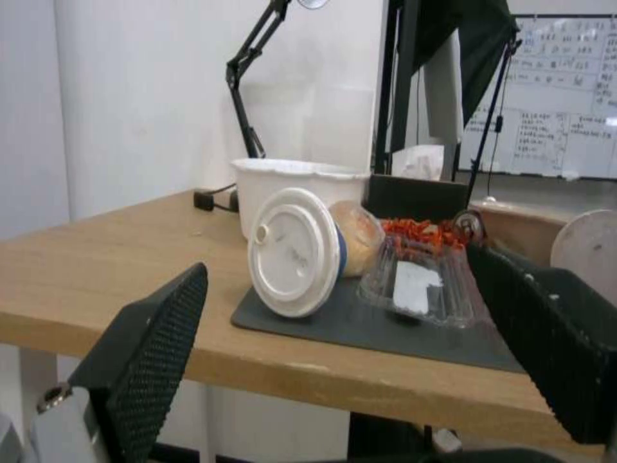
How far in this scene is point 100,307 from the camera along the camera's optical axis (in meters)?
0.266

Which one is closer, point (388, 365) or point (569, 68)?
point (388, 365)

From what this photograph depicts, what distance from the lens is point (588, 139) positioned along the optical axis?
2335mm

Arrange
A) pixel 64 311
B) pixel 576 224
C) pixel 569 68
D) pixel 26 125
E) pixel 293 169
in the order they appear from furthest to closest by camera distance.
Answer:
pixel 569 68 → pixel 26 125 → pixel 293 169 → pixel 576 224 → pixel 64 311

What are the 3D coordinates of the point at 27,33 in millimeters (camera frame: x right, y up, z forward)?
(-698, 381, 765)

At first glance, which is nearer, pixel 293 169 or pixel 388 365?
pixel 388 365

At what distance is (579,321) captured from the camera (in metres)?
0.072

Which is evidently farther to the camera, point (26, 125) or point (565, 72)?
point (565, 72)

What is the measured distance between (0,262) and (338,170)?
1.531 feet

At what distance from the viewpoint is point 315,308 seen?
0.866ft

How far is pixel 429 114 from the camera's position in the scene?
1547 millimetres

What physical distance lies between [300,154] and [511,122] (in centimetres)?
223.3

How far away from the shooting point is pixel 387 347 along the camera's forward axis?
0.815 feet

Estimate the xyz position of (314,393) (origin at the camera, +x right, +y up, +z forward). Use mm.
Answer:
(4, -82, 220)

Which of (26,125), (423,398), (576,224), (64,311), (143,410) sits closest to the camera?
(143,410)

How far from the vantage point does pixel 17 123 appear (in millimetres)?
756

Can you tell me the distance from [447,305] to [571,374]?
0.236m

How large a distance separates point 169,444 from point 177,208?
71.5cm

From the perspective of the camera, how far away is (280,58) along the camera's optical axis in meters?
0.801

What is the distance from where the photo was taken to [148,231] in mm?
484

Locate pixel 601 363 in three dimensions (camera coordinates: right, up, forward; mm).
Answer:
(61, -20, 65)

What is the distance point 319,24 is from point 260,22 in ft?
0.644

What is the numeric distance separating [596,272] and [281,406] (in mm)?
841
